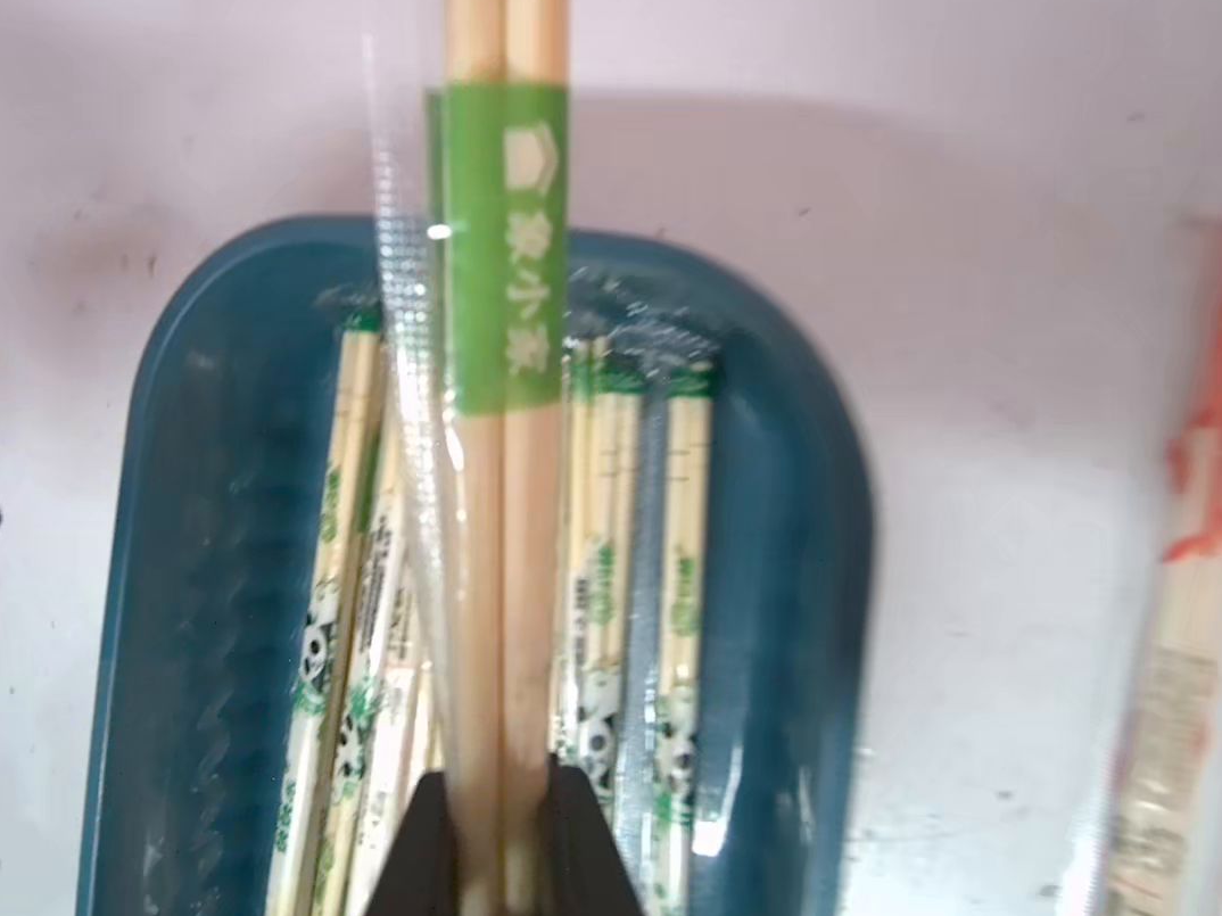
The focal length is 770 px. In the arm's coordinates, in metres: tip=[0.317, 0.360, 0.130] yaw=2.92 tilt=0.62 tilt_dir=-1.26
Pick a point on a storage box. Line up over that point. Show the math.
Storage box: pixel (148, 452)
Spot straight below the gripper: (520, 811)
Gap right in the image: about -0.117 m
Gap up in the image: about 0.038 m
Image right, in the arm's axes = (cos(yaw), sin(yaw)) = (cos(2.92), sin(2.92)) = (-0.976, 0.220)
Image up, in the arm's axes = (-sin(yaw), cos(yaw)) = (-0.220, -0.976)
Move = gap right * image right + gap up * image up = -0.117 * (-0.976, 0.220) + 0.038 * (-0.220, -0.976) = (0.106, -0.063) m
New position = tip + move = (0.317, 0.360) + (0.106, -0.063) = (0.423, 0.297) m
Length of the move = sqrt(0.106^2 + (-0.063)^2) = 0.123 m
Lined up to begin with (within 0.02 m)? 0.123 >= 0.02, so no
